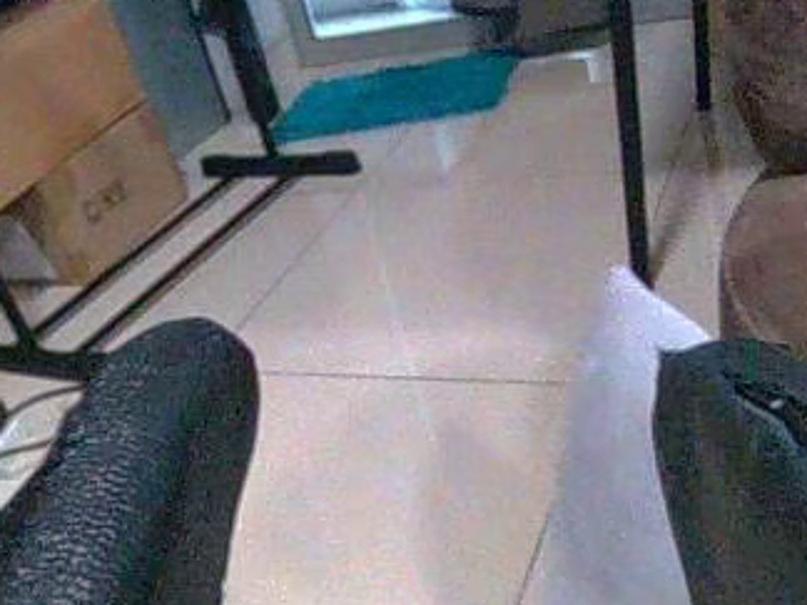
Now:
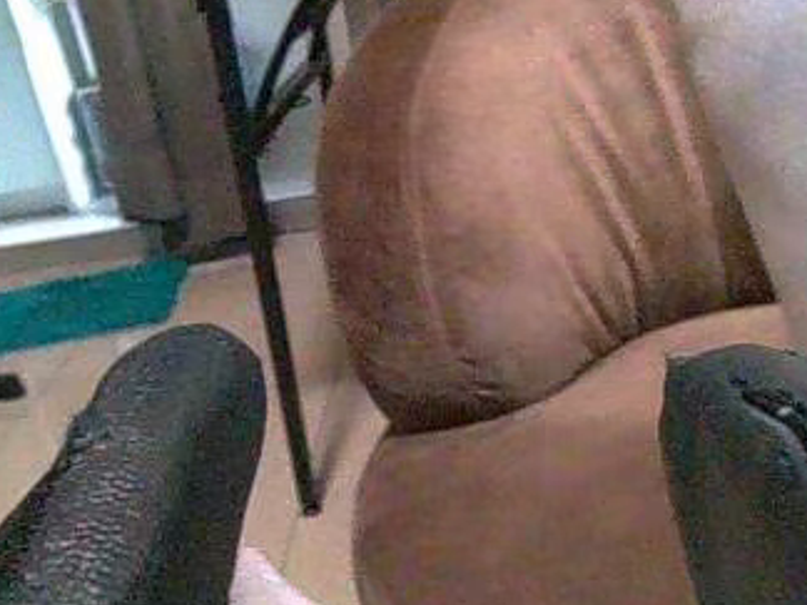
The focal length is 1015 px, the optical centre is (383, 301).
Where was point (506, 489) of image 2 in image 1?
out of view
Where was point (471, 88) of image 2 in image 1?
out of view
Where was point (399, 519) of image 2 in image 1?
[782, 247]
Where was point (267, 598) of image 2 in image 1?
[645, 305]
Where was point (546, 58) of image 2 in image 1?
out of view
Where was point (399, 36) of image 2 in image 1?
out of view
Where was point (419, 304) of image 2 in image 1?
out of view
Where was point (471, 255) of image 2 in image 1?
out of view
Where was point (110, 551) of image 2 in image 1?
on the gripper
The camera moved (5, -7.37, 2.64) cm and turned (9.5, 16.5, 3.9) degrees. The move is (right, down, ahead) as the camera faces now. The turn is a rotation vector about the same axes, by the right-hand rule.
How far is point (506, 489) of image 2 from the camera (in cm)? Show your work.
In image 1: out of view, so can't triangulate
Depth: about 61.7 cm
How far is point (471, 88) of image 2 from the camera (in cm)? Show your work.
In image 1: out of view, so can't triangulate
Depth: about 70.4 cm
